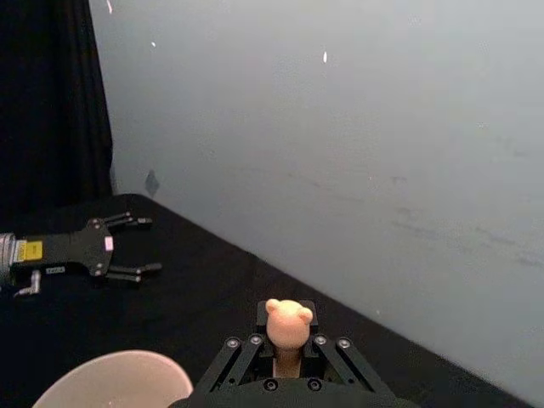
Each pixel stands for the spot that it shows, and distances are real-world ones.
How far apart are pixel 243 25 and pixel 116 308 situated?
0.480 m

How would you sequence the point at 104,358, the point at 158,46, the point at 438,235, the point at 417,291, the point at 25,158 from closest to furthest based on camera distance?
the point at 104,358, the point at 438,235, the point at 417,291, the point at 158,46, the point at 25,158

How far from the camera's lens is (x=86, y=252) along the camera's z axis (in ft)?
1.251

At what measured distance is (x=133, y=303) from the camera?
50.2cm

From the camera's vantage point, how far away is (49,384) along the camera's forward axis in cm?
36.5

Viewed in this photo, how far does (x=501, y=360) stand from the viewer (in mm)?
403

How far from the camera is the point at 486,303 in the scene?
1.311 ft

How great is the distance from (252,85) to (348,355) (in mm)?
508

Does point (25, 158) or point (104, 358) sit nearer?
point (104, 358)

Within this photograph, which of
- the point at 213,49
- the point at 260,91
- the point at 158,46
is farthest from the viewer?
the point at 158,46

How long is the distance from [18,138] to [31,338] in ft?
2.007

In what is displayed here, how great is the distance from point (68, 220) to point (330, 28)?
664 mm

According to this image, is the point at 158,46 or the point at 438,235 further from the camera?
the point at 158,46

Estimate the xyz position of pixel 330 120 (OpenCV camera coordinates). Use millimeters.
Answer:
(86, -120, 479)

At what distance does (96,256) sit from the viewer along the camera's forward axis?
38.1cm

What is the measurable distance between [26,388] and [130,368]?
13.4 centimetres

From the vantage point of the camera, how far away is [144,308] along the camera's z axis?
49.2 centimetres

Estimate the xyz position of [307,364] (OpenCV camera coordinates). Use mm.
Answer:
(15, 64, 134)

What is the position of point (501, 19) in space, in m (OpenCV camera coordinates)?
(0.227, -0.181, 0.326)

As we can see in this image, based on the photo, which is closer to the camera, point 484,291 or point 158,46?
point 484,291

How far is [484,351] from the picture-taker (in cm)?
41.4

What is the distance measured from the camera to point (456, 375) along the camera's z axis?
413 millimetres

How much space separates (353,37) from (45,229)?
0.687m
